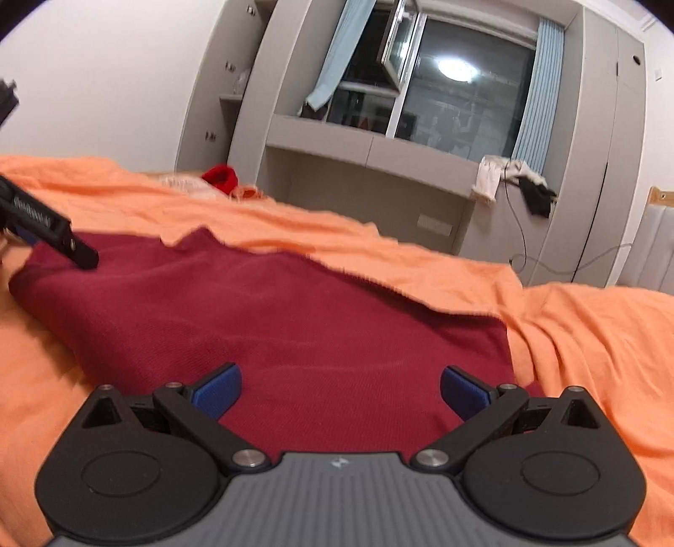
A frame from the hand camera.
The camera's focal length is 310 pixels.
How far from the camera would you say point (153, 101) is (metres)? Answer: Approx. 1.42 meters
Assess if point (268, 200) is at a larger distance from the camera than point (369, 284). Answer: Yes
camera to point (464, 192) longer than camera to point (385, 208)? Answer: No
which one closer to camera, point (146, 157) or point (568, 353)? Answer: Point (568, 353)
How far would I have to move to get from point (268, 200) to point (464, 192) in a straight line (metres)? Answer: Approx. 1.08 meters
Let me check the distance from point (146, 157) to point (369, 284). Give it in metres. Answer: Approx. 1.99 meters
